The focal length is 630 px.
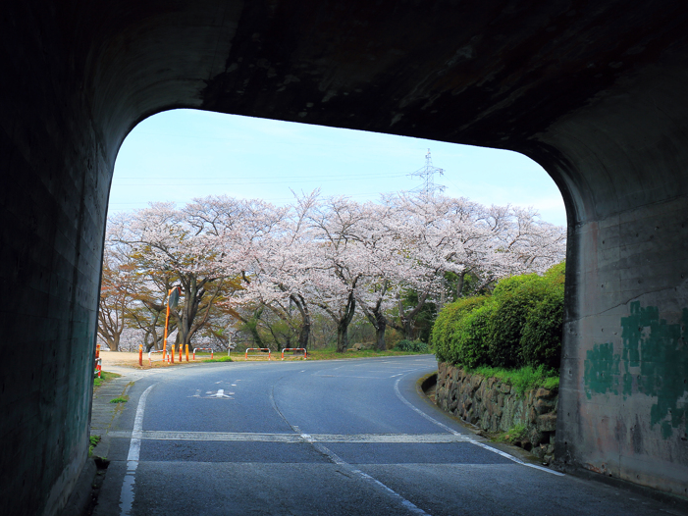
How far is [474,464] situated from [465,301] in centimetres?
897

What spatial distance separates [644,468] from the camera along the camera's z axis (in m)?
7.75

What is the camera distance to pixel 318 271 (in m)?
38.8

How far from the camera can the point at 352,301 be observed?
38.3 meters

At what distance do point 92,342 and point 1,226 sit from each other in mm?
5347

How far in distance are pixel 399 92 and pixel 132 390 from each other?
39.0 ft

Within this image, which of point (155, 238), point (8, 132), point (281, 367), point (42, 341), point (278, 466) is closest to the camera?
point (8, 132)

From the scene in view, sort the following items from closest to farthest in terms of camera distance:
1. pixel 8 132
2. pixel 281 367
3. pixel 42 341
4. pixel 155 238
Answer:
pixel 8 132
pixel 42 341
pixel 281 367
pixel 155 238

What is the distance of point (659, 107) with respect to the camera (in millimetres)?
7189

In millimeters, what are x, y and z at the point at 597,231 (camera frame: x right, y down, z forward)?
(3694, -395, 9235)

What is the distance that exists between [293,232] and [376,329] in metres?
8.55

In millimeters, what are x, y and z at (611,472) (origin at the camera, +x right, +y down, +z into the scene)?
(3488, 2791, 8284)

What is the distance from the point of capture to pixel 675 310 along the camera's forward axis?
24.9 feet

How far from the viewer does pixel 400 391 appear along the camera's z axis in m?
18.7

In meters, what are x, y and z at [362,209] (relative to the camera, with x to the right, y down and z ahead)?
(1.25, -3.27, 42.41)

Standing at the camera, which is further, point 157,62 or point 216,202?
point 216,202

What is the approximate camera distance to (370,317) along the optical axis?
40.0 metres

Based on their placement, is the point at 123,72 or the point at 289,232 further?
the point at 289,232

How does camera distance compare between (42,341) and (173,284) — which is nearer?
(42,341)

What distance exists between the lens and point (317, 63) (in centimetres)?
653

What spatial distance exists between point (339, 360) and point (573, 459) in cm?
2282

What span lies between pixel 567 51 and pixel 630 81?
1132mm

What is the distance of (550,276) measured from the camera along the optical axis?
14087mm
